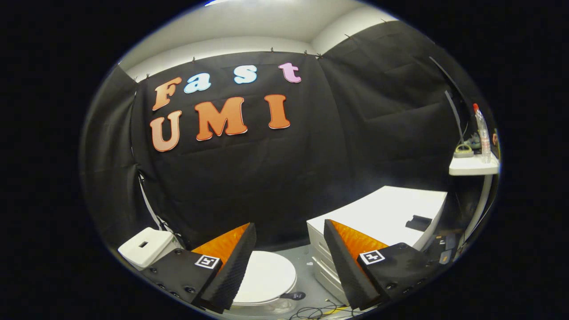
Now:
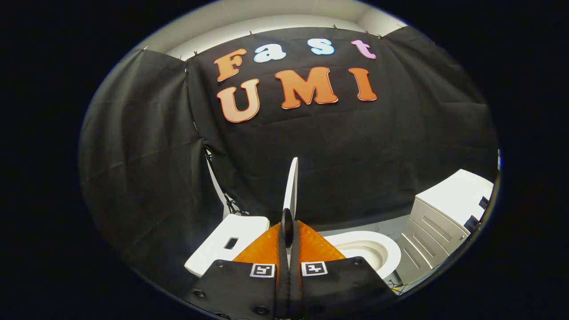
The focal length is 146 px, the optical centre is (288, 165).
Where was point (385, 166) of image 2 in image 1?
[301, 191]
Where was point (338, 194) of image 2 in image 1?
[254, 220]
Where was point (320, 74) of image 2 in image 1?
[234, 105]
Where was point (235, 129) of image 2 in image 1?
[161, 158]
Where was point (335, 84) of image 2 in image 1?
[247, 114]
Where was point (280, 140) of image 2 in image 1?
[195, 169]
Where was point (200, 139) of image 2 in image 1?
[135, 164]
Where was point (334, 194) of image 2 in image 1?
[251, 220]
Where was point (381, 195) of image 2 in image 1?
[303, 220]
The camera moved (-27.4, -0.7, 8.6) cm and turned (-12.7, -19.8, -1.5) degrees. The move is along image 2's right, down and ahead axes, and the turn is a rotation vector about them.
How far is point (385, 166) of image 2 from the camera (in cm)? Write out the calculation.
Match in image 1: (301, 191)
Lens distortion: too large to triangulate
Estimated depth ≈ 94.1 cm
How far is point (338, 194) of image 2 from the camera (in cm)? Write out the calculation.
Match in image 1: (254, 220)
Lens distortion: too large to triangulate
Estimated depth ≈ 107.3 cm
